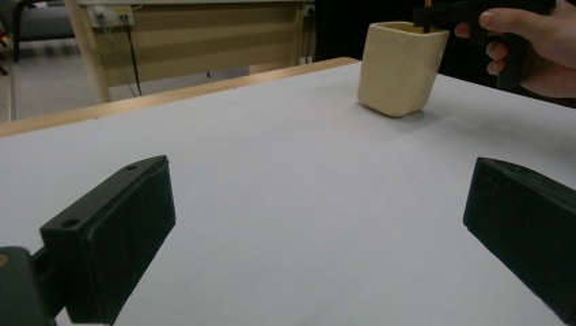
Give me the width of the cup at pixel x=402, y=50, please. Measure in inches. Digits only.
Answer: 3.8
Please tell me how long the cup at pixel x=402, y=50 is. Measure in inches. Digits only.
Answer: 5.5
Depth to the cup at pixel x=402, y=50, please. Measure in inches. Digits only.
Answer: 14.1
